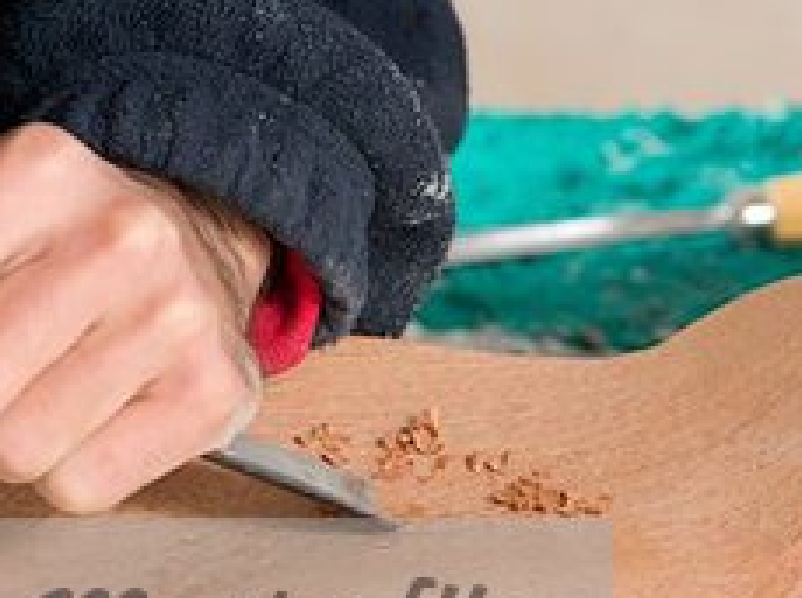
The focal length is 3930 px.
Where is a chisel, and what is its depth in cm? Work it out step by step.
Location: (302, 477)
Edge pixels: (218, 449), (393, 522)
Span in the image = sqrt((393 - 218)^2 + (522 - 449)^2) = 190 px
True span: about 6.0 cm
Depth = focal length * true span / span in the image = 3930 * 6.0 / 190 = 124.1 cm
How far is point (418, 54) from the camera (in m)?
1.53
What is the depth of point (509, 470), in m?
1.29
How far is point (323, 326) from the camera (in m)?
1.36
